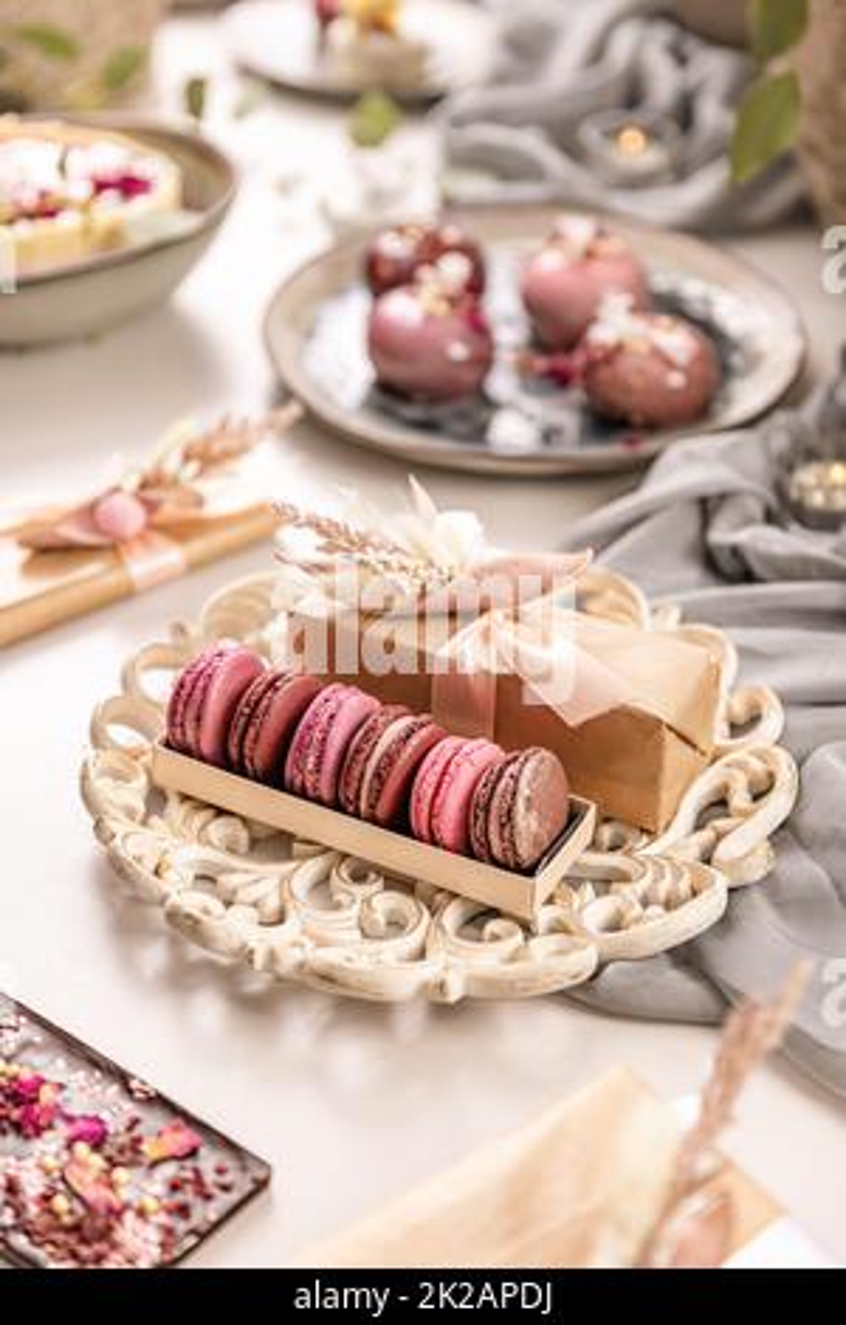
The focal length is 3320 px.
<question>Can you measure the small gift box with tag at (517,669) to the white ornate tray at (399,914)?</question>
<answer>Roughly 0.12 m.</answer>
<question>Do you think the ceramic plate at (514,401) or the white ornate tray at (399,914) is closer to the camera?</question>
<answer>The white ornate tray, it seems.</answer>
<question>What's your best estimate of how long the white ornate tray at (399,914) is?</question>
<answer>around 0.28 m</answer>
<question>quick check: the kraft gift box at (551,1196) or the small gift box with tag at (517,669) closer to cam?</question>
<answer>The kraft gift box is closer.</answer>
